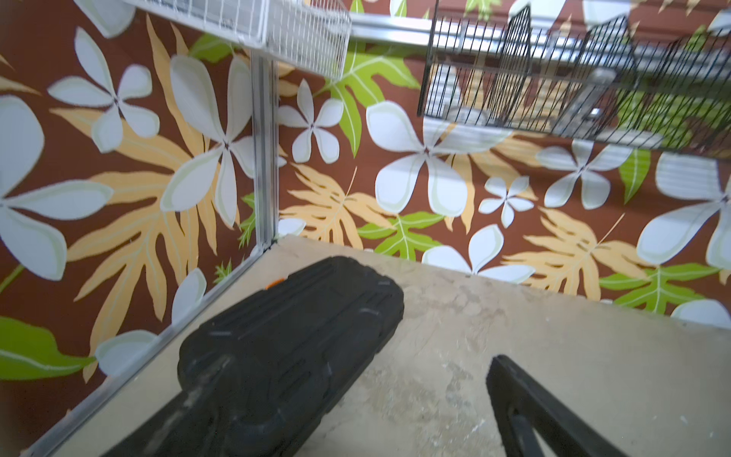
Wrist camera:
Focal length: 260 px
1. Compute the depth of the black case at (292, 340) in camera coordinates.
9.9 inches
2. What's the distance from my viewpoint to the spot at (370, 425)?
10.2 inches
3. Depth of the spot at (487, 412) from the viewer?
11.2 inches
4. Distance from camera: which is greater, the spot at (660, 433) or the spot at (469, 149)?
the spot at (469, 149)
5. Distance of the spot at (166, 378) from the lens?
10.6 inches
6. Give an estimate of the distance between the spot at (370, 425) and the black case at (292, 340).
4.5 inches
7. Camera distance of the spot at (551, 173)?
18.4 inches
